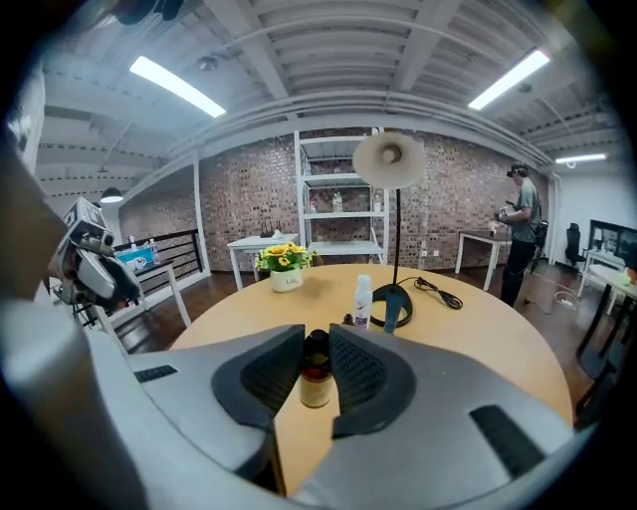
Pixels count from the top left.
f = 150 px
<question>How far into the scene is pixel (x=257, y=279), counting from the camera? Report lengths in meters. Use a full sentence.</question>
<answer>From the lens, pixel (x=257, y=279) is about 2.40 metres away.</answer>
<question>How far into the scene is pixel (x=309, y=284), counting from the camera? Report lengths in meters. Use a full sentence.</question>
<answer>From the lens, pixel (x=309, y=284) is about 0.61 metres away.</answer>
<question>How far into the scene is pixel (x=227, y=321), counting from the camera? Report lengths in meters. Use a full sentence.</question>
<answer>From the lens, pixel (x=227, y=321) is about 0.38 metres away.</answer>
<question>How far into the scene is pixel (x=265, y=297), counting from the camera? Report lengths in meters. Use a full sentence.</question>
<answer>From the lens, pixel (x=265, y=297) is about 0.52 metres away.</answer>
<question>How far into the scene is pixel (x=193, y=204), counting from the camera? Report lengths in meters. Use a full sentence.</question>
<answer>From the lens, pixel (x=193, y=204) is about 2.60 metres away.</answer>
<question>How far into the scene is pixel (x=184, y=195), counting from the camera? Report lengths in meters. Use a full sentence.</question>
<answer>From the lens, pixel (x=184, y=195) is about 2.59 metres away.</answer>
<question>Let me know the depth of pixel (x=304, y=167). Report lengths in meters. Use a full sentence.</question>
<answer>Seen from the camera, pixel (x=304, y=167) lies at a depth of 1.91 metres.</answer>
